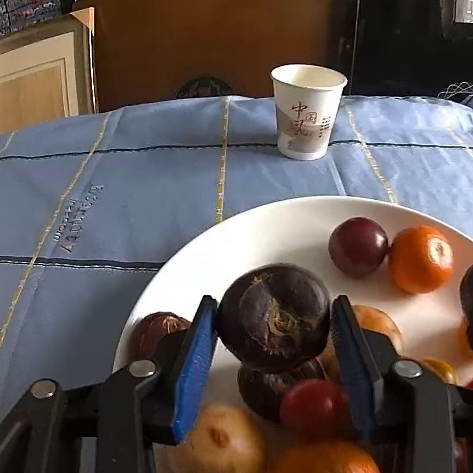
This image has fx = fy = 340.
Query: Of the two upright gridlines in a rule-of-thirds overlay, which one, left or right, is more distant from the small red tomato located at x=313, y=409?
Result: left
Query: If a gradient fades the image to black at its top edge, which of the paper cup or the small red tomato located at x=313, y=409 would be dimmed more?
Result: the paper cup
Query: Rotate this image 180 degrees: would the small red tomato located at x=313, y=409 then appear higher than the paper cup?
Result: yes
